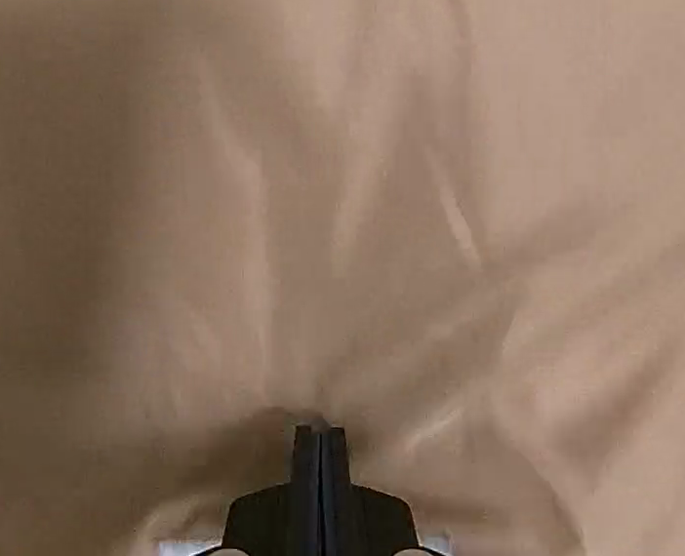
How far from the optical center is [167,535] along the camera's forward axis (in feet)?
0.406

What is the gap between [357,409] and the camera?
0.425 ft

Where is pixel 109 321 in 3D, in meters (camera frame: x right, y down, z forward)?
(-0.048, 0.009, 0.116)

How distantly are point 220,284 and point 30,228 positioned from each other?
42mm

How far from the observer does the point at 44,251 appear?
0.364ft

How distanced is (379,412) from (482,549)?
0.162 ft

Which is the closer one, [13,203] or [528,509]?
[13,203]

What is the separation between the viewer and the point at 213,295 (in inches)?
4.73

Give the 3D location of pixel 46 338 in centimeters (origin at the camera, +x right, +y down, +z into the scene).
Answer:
(-6.2, 1.3, 11.4)

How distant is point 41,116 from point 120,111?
0.056 ft

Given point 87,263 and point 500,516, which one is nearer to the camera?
point 87,263

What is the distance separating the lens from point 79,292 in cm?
11.4

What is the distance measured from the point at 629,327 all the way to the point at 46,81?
0.480 ft

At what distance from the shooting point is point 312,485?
4.01 inches

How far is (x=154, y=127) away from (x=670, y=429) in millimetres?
151

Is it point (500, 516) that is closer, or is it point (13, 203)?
point (13, 203)

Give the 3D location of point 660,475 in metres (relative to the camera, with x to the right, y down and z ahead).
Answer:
(0.091, 0.055, 0.146)

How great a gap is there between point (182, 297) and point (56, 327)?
2.8cm

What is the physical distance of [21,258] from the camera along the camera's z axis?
0.110 metres

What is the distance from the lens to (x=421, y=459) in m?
0.134

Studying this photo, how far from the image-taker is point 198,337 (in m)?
0.121
